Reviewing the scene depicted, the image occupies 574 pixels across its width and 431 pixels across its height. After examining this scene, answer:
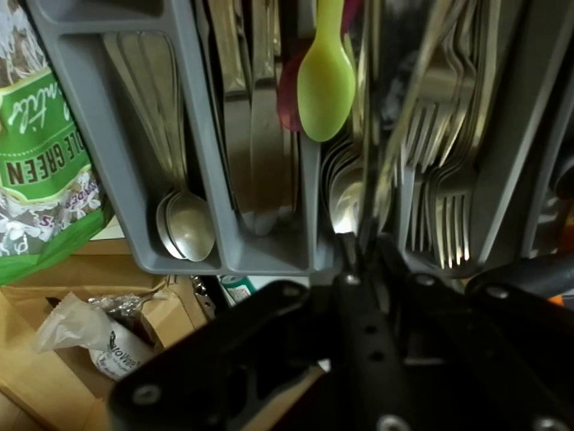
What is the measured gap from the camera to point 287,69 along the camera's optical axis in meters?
0.246

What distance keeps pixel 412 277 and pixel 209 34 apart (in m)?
0.175

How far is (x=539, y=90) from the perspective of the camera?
223 millimetres

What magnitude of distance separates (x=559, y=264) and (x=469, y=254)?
0.175 ft

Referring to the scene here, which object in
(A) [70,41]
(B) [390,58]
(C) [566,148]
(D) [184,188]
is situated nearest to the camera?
(B) [390,58]

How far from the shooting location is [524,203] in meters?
0.276

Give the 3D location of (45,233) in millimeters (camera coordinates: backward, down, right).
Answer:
(-250, 10, -139)

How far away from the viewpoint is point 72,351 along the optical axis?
17.33 inches

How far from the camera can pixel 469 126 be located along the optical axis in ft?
0.851

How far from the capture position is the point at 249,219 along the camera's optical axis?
33.3 cm

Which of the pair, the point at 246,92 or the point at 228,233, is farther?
the point at 228,233

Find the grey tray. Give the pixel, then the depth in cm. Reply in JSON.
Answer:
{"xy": [267, 258], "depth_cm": 33.5}

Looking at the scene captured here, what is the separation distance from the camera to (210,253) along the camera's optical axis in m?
0.336

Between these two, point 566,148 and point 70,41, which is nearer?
point 70,41

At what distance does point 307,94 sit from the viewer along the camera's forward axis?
0.802ft

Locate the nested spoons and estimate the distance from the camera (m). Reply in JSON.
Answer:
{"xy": [345, 200], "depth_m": 0.277}

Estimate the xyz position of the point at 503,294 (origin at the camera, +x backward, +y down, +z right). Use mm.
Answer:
(-119, 21, 58)

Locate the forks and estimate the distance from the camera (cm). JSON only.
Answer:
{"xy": [455, 209], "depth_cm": 29.5}

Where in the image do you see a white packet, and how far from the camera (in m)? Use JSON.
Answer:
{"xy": [120, 354], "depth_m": 0.423}

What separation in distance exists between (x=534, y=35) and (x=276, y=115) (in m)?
0.140

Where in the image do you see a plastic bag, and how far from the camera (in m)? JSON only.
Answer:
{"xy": [36, 143], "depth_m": 0.222}

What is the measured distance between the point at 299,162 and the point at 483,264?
0.144m

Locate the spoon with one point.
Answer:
(373, 161)
